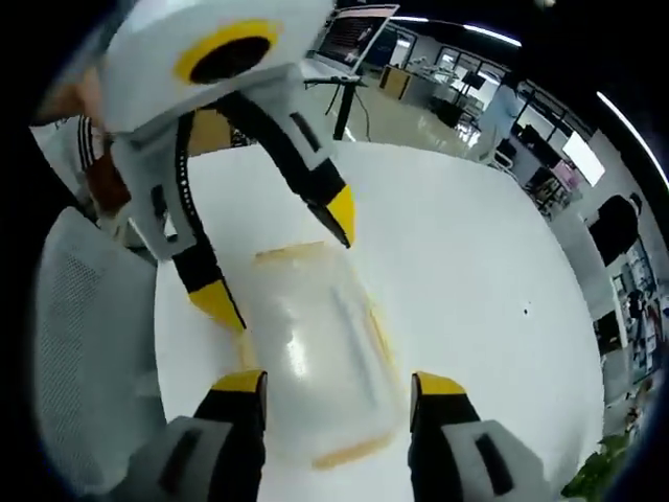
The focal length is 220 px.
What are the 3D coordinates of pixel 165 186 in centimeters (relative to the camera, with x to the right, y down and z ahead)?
(-7.2, -3.4, 6.8)

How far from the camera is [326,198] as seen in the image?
0.124m

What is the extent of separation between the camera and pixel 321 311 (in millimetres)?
247

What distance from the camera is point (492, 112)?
1324 mm

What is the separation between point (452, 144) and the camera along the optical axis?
2571 millimetres

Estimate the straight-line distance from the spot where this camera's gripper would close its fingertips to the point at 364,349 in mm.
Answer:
113

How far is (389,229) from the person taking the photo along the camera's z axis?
1.098 ft

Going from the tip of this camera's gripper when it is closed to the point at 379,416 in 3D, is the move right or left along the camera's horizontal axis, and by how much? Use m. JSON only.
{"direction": "right", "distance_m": 0.036}

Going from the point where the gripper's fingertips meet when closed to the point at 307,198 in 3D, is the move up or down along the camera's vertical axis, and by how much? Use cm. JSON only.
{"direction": "up", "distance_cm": 9.6}

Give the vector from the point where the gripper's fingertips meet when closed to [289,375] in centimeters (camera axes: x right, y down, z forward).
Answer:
(-5.9, 5.6, 7.5)

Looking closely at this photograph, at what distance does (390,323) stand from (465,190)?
443 mm

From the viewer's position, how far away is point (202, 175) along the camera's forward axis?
0.330 metres

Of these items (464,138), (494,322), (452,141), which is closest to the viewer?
(494,322)

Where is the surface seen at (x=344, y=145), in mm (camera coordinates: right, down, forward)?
(20, -283, 457)

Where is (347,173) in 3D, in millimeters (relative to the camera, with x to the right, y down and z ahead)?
(23, -181, 395)

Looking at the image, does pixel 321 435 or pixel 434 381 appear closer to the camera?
pixel 434 381

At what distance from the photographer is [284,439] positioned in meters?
0.165

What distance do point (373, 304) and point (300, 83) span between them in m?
0.238

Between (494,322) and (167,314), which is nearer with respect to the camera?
(167,314)

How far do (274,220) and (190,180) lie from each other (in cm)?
20.4

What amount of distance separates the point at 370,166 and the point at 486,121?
2.167 m

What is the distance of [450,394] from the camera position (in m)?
0.072

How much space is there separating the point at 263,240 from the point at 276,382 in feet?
0.588

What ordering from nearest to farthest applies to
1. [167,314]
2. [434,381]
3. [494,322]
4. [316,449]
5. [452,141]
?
[434,381], [316,449], [167,314], [494,322], [452,141]

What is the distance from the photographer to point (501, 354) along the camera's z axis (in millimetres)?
255

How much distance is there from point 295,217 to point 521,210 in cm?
75.6

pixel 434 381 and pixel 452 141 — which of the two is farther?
pixel 452 141
